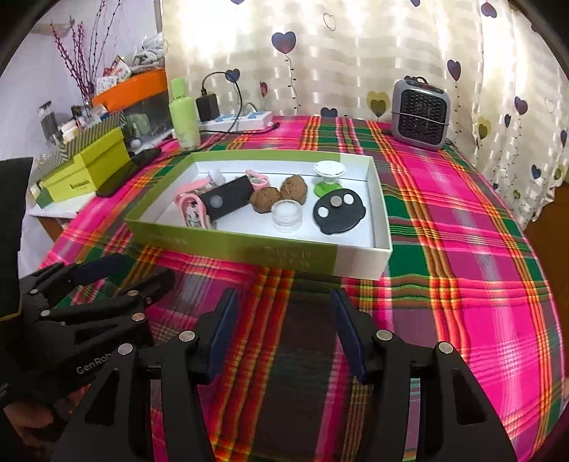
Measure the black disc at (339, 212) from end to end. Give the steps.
Actual span ~ 4.0 cm
Endpoints: (328, 191), (348, 230)
Span in the image = sqrt((348 - 328)**2 + (230 - 191)**2) = 44 px
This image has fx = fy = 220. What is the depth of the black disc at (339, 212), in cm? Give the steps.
Distance = focal length * actual span / span in the image = 220 * 4.0 / 44 = 20.0 cm
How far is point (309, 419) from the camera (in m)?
0.093
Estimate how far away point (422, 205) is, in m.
0.216
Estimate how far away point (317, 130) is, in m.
0.405
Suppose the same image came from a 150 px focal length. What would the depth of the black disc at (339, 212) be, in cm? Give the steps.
Distance = focal length * actual span / span in the image = 150 * 4.0 / 44 = 13.6 cm
